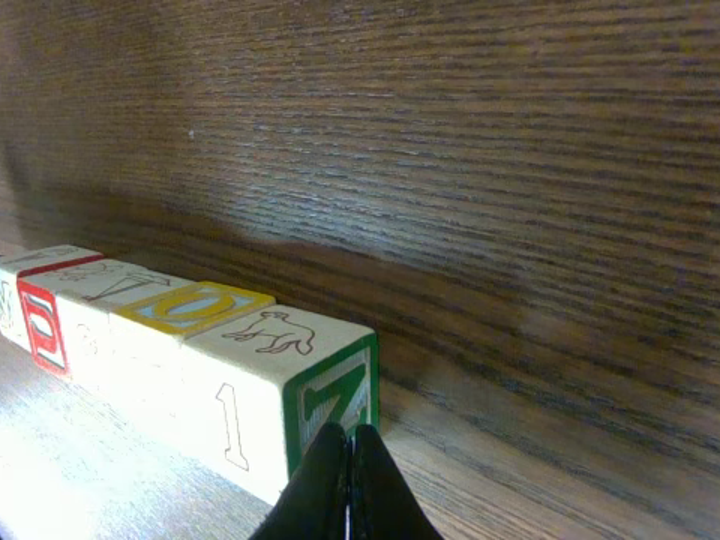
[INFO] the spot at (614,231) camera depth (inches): 3.0
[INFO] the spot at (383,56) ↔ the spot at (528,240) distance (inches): 1.7
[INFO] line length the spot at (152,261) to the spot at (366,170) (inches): 3.6
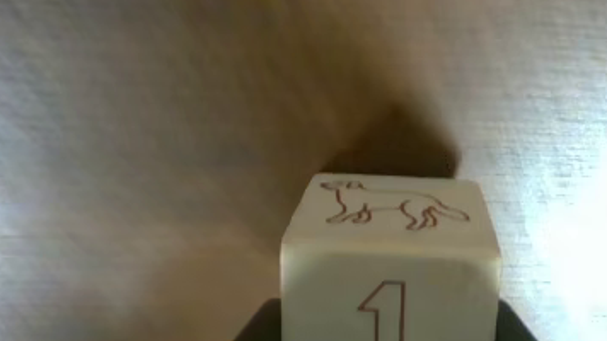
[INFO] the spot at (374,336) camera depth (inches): 3.0
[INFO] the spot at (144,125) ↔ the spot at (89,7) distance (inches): 0.9
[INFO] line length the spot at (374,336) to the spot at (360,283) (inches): 0.3
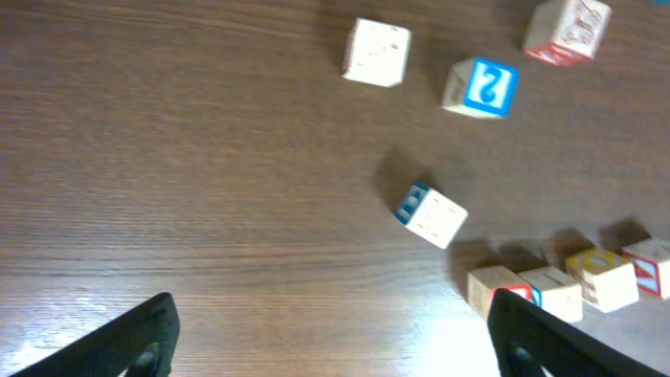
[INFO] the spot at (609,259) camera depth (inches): 10.0
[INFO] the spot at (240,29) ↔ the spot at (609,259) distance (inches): 12.2
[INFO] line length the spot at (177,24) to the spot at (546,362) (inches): 9.4
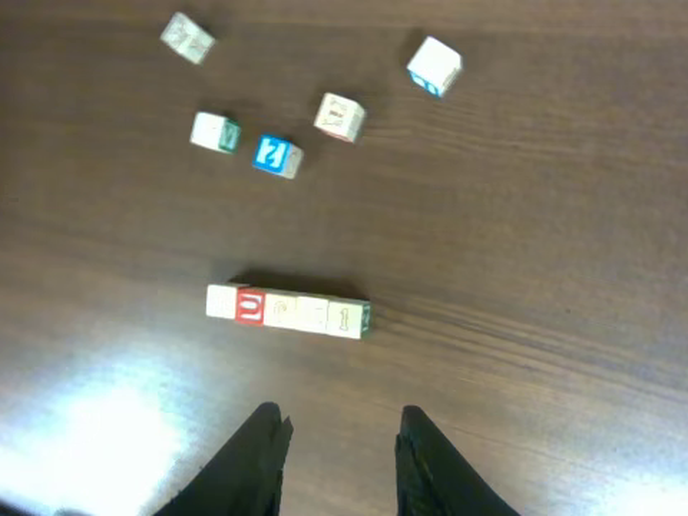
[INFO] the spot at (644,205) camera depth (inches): 14.3
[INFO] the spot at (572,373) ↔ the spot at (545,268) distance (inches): 3.4
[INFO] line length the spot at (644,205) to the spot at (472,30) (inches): 7.9
